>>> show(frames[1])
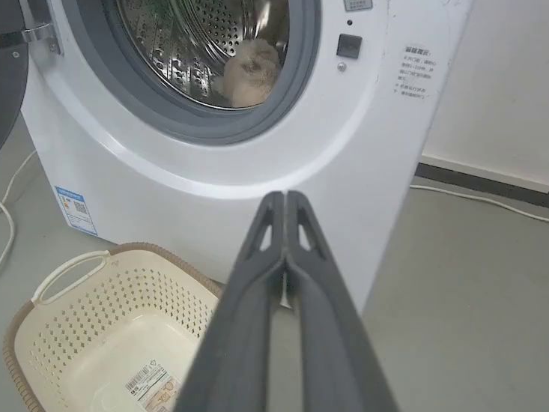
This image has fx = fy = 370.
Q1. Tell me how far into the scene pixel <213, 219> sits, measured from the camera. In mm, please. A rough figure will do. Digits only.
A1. 575

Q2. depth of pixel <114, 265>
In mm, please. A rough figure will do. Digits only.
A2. 582

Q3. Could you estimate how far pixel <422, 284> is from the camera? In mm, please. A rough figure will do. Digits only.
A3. 747

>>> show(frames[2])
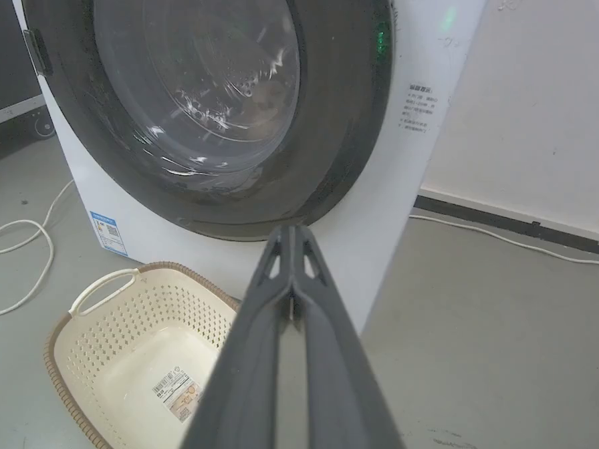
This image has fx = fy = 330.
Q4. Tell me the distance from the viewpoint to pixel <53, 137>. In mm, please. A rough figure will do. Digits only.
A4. 1202

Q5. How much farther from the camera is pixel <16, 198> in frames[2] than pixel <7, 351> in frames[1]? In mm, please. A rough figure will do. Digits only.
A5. 467

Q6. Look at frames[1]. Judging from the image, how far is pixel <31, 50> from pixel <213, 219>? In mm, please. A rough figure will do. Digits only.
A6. 355

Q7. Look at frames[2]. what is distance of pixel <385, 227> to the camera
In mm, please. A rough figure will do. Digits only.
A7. 441

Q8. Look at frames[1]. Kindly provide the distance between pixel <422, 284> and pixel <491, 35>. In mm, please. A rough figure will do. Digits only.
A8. 541

